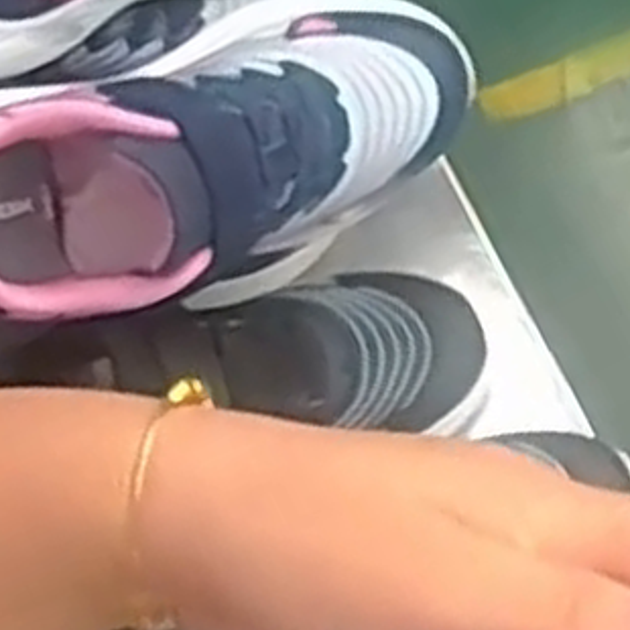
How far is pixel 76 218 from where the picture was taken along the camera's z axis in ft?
1.879

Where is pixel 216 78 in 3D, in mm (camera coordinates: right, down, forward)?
(-35, -84, 547)

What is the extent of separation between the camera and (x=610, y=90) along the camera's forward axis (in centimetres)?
73.8

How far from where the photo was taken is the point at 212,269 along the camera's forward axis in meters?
0.543

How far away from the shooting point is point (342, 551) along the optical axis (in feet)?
0.925

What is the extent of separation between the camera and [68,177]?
1.860ft

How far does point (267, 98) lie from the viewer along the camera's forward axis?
55.4cm

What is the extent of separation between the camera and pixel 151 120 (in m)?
0.519

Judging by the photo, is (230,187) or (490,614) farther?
(230,187)

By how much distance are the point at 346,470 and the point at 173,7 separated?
42.0 centimetres

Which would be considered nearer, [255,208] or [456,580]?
[456,580]

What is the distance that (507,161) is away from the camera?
0.715 m

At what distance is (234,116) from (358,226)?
0.127 m

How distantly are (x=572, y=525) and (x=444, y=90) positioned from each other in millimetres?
347

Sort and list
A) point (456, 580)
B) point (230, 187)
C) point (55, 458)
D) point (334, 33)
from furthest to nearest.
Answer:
point (334, 33) > point (230, 187) > point (55, 458) > point (456, 580)

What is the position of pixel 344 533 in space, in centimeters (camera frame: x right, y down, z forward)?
(0.5, 4.1, 28.2)

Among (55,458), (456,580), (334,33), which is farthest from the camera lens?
(334,33)

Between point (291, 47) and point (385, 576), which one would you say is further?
point (291, 47)

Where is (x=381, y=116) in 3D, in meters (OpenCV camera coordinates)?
(0.026, -0.077, 0.593)

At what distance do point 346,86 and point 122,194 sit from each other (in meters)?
0.094

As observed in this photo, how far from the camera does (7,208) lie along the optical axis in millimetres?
580

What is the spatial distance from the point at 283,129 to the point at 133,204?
2.41 inches
